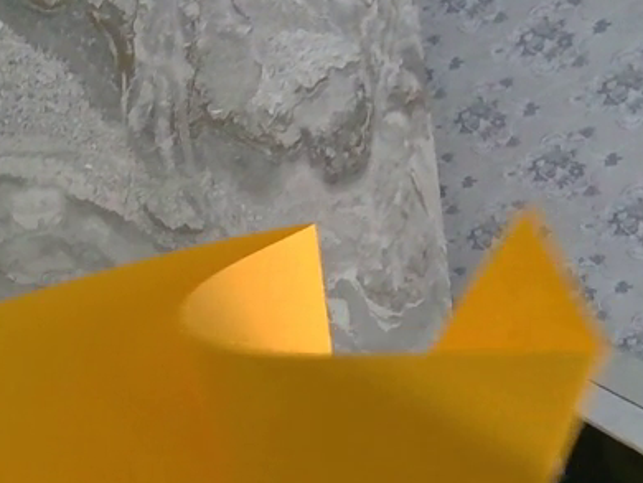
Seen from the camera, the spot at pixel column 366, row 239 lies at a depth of 476 mm.
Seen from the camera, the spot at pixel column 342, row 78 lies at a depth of 465 mm.
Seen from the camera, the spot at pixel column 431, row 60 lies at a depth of 672 mm.
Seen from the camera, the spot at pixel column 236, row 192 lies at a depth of 343 mm.
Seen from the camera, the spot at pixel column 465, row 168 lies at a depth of 664 mm.
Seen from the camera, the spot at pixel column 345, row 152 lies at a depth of 459 mm.
